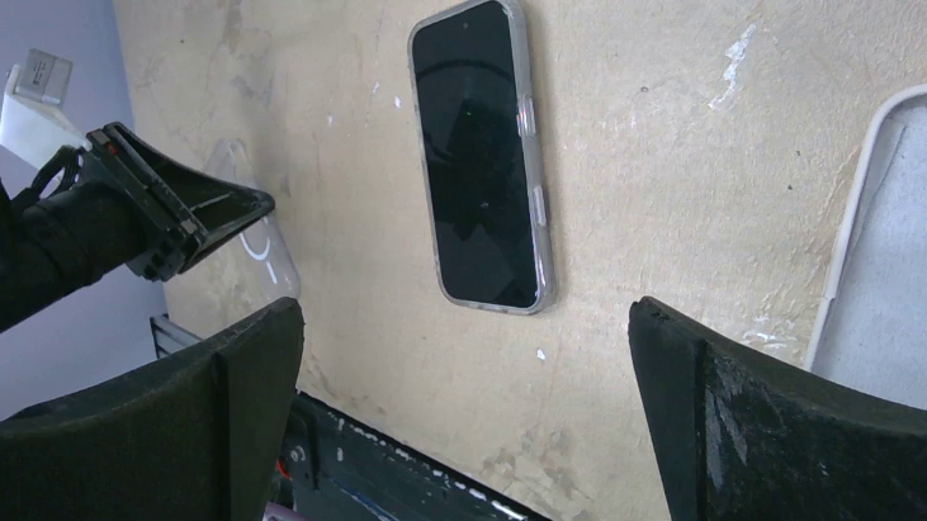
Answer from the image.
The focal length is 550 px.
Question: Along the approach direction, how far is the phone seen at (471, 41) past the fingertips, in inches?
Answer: The axial distance from the jaws to the phone seen at (471, 41) is 6.3 inches.

